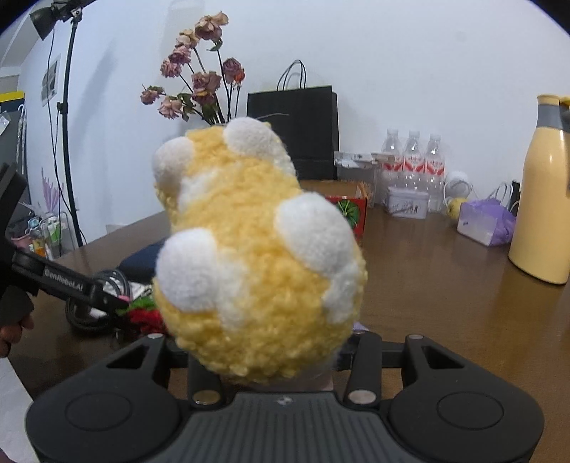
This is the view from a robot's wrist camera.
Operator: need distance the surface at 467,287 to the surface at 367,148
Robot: 0.541 m
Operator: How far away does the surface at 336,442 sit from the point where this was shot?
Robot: 0.042 m
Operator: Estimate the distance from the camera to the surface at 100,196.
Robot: 1.188 m
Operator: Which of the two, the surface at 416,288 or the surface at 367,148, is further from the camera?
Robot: the surface at 367,148
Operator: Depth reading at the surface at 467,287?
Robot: 0.285 m
